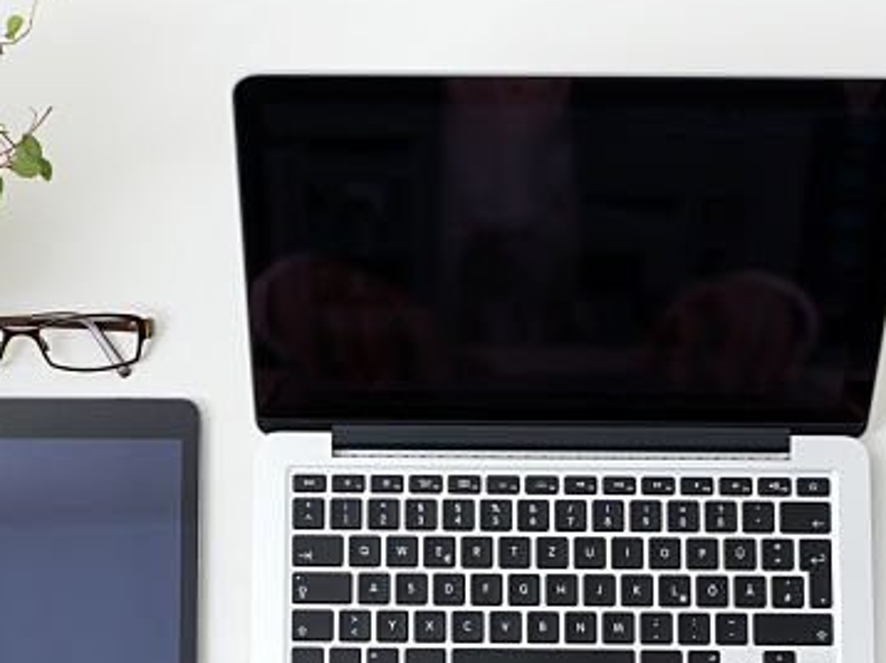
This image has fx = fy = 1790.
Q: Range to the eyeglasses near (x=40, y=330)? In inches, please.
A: The distance between the lens and the eyeglasses near (x=40, y=330) is 36.1 in.
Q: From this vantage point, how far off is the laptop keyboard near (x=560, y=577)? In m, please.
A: The range from the camera to the laptop keyboard near (x=560, y=577) is 0.896 m.
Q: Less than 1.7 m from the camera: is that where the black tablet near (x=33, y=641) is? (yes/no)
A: Yes.
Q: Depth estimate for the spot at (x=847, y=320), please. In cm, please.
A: The spot at (x=847, y=320) appears at a camera distance of 85.4 cm.
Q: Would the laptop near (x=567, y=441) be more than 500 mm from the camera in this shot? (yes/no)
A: Yes.
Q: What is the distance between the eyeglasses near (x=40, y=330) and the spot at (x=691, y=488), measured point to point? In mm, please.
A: The segment joining the eyeglasses near (x=40, y=330) and the spot at (x=691, y=488) has a length of 344 mm.
